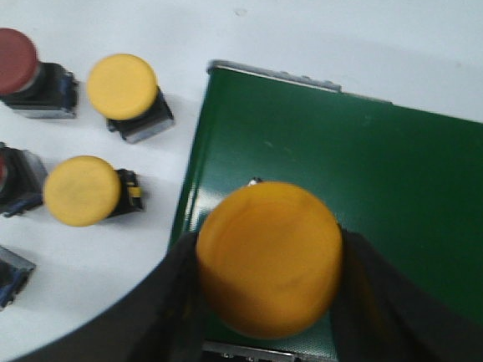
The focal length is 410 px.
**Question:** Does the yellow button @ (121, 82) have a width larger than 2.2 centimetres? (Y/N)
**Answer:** Y

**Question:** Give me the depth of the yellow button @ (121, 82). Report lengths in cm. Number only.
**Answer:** 23.0

